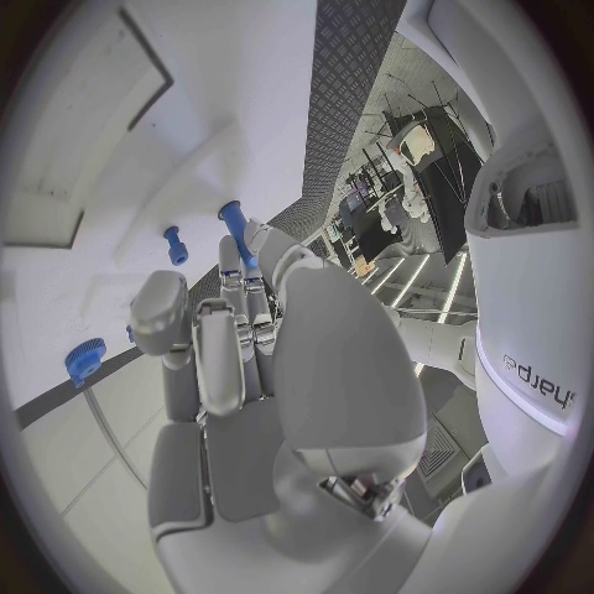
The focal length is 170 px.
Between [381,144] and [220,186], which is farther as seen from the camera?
[381,144]

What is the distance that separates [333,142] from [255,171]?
9.8cm

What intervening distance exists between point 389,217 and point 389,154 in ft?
2.21

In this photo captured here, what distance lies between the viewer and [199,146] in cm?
6.6

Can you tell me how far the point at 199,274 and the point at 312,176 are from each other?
0.630 ft

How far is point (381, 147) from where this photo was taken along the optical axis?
1.49 m

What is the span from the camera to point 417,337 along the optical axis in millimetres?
331

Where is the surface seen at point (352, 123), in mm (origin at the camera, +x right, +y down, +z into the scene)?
(66, -150, 135)

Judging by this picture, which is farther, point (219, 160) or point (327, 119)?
point (327, 119)

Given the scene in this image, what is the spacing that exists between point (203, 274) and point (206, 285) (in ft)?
0.20

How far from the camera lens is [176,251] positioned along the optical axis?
0.10m

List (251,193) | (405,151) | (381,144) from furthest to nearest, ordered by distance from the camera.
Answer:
1. (381,144)
2. (405,151)
3. (251,193)

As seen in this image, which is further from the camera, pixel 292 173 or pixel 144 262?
pixel 292 173

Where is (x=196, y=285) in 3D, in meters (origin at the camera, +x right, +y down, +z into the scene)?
(-0.160, -0.015, 0.253)

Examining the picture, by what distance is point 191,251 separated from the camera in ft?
0.49

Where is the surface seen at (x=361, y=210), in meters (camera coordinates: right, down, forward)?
(1.000, -0.963, 2.094)

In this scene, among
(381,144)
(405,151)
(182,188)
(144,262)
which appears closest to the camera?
(182,188)

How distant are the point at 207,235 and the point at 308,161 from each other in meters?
0.13

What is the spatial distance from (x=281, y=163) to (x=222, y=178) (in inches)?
2.37

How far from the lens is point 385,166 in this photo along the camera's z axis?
1784 mm

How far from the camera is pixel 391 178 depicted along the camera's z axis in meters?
1.72

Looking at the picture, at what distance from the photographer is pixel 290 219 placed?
301 millimetres

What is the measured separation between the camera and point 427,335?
31.2cm
